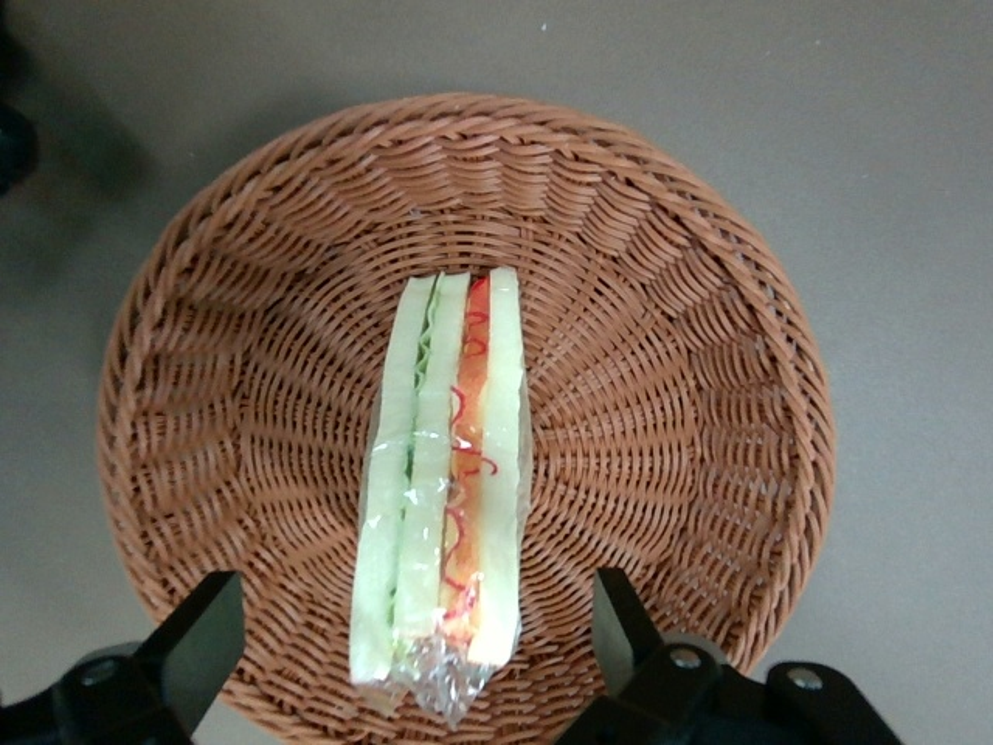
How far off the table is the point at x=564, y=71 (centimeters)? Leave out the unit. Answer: 0.0
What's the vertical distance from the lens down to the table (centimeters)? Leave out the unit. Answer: 28.1
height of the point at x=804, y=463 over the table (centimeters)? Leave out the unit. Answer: 6.0
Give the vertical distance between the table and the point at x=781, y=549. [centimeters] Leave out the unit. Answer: 5.7
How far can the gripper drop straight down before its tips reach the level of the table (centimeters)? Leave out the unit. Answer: 13.2
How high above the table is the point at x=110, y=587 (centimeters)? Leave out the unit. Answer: 0.0
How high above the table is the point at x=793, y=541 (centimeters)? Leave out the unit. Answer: 5.9
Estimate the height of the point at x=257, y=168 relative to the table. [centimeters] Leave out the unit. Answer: 5.5
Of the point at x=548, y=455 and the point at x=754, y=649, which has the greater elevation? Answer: point at x=754, y=649
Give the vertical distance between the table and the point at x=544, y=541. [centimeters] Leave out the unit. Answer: 1.6
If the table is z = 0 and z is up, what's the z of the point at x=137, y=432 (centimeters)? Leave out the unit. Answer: 4.9
